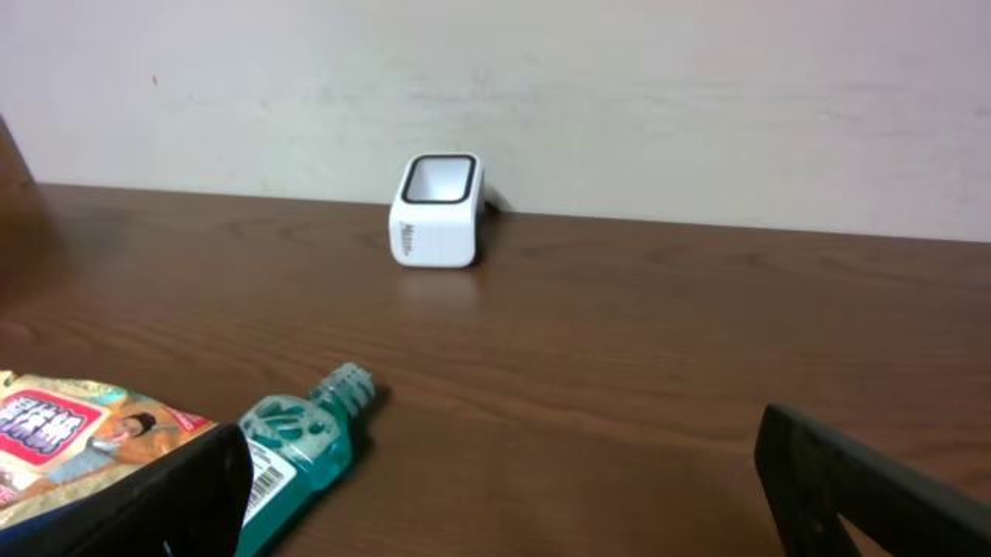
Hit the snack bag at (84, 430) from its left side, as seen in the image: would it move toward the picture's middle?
Yes.
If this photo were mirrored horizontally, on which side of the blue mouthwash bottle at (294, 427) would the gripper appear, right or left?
Left.
